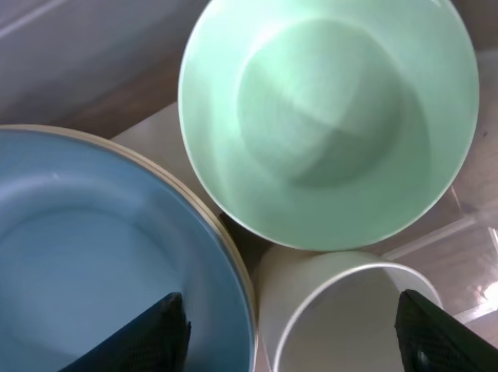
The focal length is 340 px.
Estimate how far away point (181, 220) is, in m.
0.171
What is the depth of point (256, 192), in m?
0.172
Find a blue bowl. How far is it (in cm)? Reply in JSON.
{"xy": [90, 239], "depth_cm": 19.8}
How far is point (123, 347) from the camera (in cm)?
6.3
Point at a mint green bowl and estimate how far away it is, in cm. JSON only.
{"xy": [329, 89], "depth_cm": 17.9}
